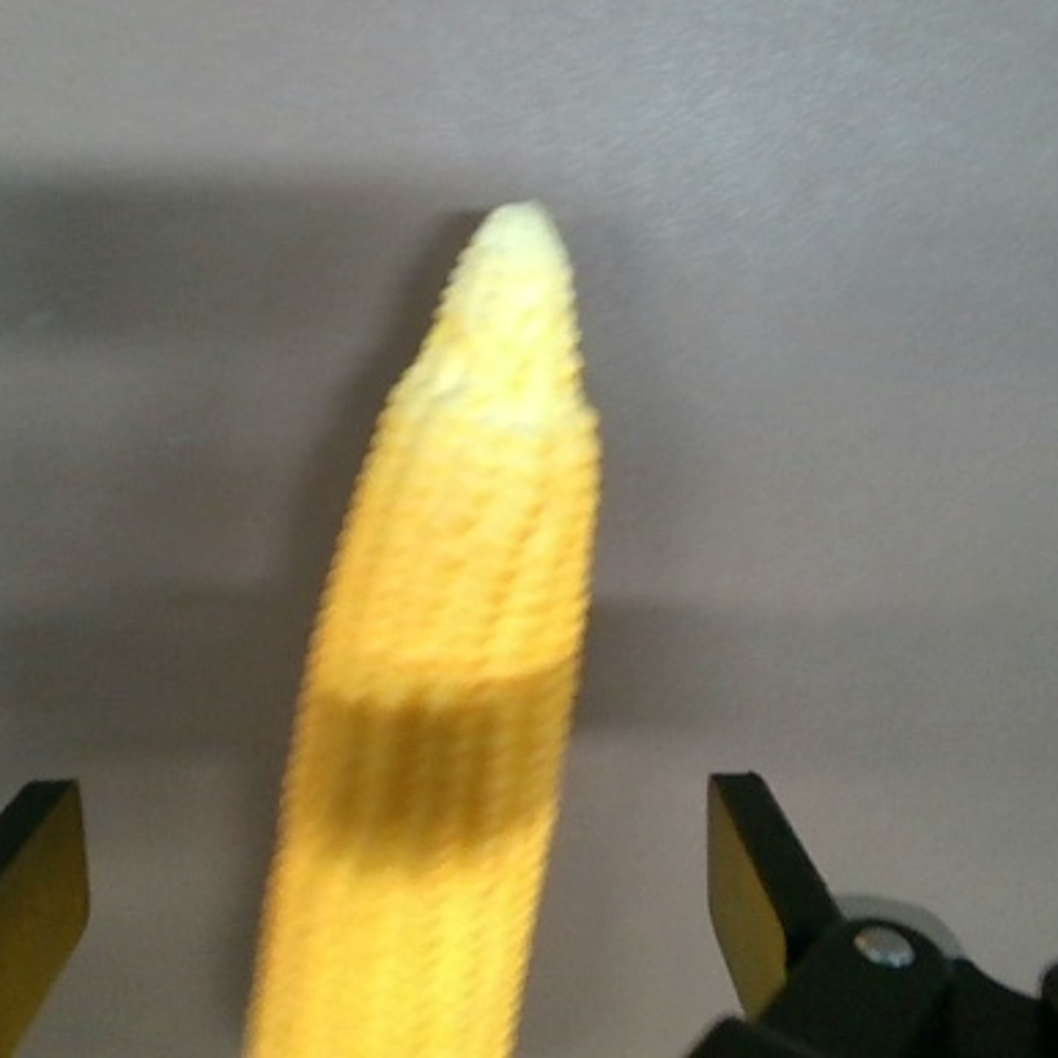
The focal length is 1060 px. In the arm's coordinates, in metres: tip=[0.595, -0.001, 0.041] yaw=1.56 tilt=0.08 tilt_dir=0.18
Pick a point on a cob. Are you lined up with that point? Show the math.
Cob: pixel (448, 623)
Going straight down, the gripper lands at: (399, 790)
Gap right in the picture ≈ 0.008 m
Gap up in the picture ≈ 0.027 m
Picture right, in the arm's axes = (cos(yaw), sin(yaw)) = (cos(1.56), sin(1.56)) = (0.011, 1.000)
Picture up, in the arm's axes = (-sin(yaw), cos(yaw)) = (-1.000, 0.011)
Move = gap right · picture right + gap up · picture up = 0.008 · (0.011, 1.000) + 0.027 · (-1.000, 0.011) = (-0.027, 0.008) m
Target = tip + move = (0.595, -0.001) + (-0.027, 0.008) = (0.568, 0.007) m
Distance to move = √((-0.027)² + 0.008²) = 0.028 m
Lined up (within 0.02 m)? 0.028 ≥ 0.02, so no
